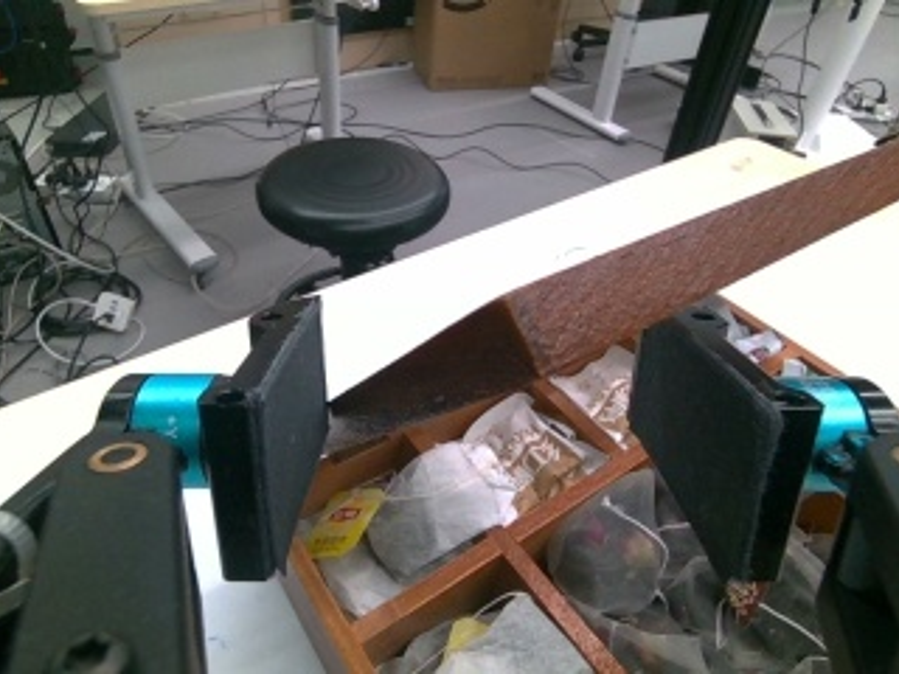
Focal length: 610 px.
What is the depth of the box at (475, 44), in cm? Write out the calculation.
Real size ≈ 56.7 cm
Edge pixels: (414, 44), (552, 44)
Apparent size = 552 - 414 = 138 px
Depth = focal length · real size / apparent size = 610 · 56.7 / 138 = 250.6 cm
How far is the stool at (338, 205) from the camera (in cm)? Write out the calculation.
Real size ≈ 28.3 cm
Edge pixels: (280, 227), (439, 170)
Apparent size = √((439 - 280)² + (227 - 170)²) = 169 px
Depth = focal length · real size / apparent size = 610 · 28.3 / 169 = 102.1 cm
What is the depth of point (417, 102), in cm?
240.8
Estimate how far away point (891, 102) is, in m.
2.525
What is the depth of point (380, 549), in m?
0.220
